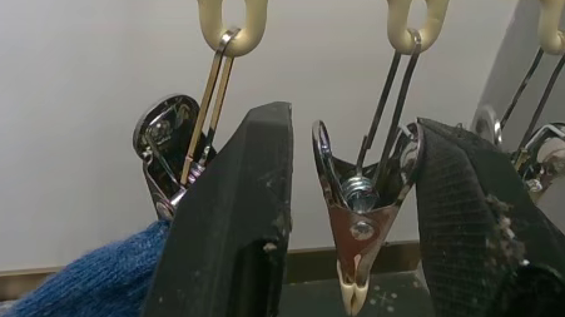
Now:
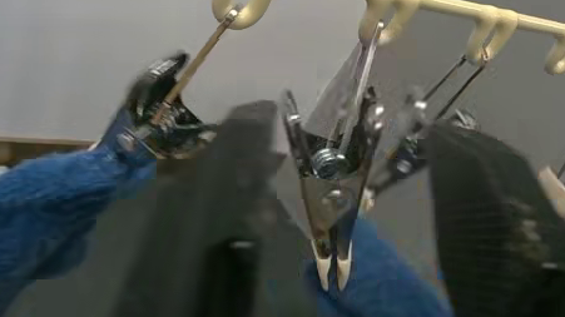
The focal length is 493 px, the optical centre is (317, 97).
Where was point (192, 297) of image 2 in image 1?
on the gripper
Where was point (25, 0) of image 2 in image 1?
hidden
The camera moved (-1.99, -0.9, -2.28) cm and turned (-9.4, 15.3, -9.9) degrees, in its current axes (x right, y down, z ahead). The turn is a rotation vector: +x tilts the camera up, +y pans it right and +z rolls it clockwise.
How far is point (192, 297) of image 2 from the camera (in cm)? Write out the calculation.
In image 1: it moves with the camera, so can't triangulate
Depth ≈ 5.7 cm
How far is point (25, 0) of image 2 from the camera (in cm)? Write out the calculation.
In image 1: hidden, so can't triangulate
Depth ≈ 76.5 cm
